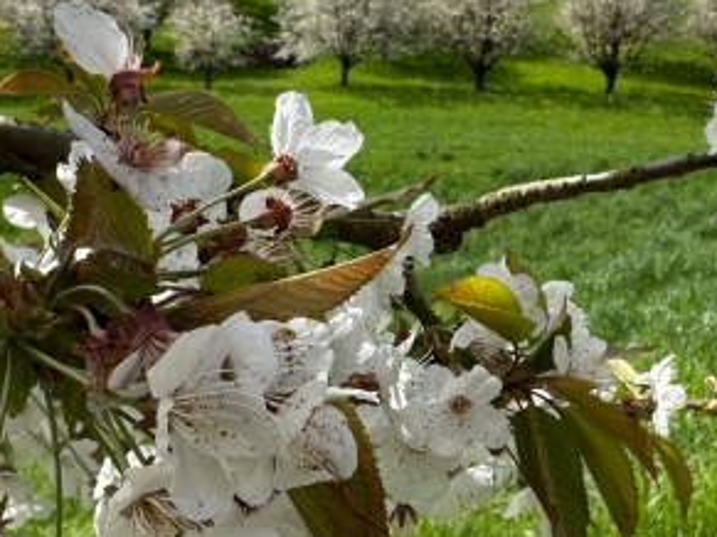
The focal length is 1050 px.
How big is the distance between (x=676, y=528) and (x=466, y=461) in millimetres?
2328

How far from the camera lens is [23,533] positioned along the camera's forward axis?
408cm

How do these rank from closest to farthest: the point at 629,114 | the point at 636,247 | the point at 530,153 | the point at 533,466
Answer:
the point at 533,466, the point at 636,247, the point at 530,153, the point at 629,114

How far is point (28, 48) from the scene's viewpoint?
31360mm

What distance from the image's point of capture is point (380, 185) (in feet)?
41.7

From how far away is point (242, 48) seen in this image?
1288 inches

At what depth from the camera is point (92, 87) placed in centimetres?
86

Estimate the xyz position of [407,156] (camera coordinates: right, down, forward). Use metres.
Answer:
(0.74, -1.69, 15.74)

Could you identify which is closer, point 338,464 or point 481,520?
point 338,464

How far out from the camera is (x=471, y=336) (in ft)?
3.01

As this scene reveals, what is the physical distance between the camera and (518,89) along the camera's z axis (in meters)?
28.6

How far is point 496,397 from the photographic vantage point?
0.88m

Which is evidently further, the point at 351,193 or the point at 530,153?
the point at 530,153

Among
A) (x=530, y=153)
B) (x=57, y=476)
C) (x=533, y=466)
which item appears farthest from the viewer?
(x=530, y=153)

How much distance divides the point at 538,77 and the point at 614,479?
30177mm

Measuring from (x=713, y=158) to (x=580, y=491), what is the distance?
0.48m

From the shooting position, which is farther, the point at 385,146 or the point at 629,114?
the point at 629,114

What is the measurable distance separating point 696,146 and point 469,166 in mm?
7856

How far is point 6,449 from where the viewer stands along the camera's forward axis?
1402 millimetres

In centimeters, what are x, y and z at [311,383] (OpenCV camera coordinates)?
(-2, 6, 60)

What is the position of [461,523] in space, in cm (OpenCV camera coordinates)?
(33, 80, 333)

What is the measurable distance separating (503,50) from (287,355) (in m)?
30.4

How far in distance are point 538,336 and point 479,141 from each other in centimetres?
1746
